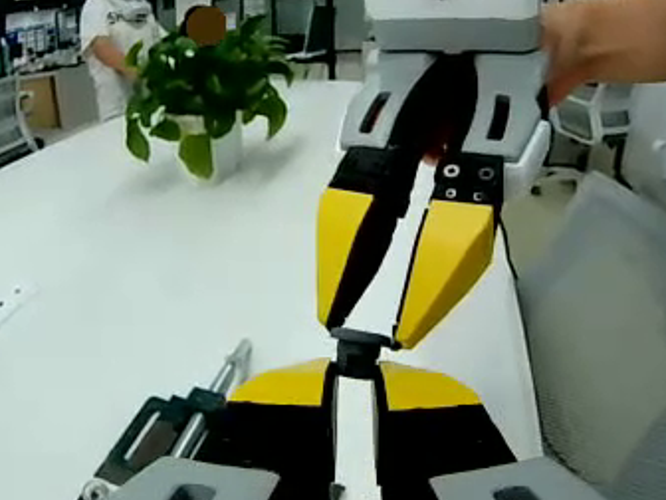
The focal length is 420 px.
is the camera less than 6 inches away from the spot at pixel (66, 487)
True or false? False.
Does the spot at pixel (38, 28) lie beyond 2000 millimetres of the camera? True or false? True.
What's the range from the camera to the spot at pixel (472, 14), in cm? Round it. 14 centimetres, roughly.
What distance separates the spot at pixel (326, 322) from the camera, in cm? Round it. The depth is 13 centimetres.
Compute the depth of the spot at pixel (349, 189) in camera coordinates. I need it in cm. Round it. Its depth is about 15 centimetres.
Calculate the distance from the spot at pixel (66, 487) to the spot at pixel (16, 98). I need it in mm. roughly 3263 millimetres
